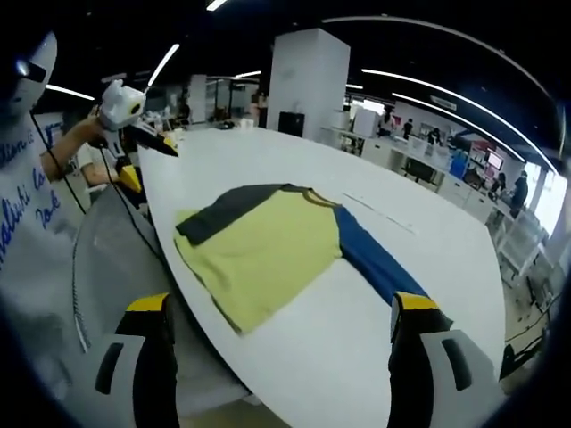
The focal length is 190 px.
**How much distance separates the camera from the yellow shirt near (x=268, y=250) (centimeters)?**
37.8

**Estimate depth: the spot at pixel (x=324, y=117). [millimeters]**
2890

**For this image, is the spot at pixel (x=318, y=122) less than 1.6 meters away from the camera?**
No.

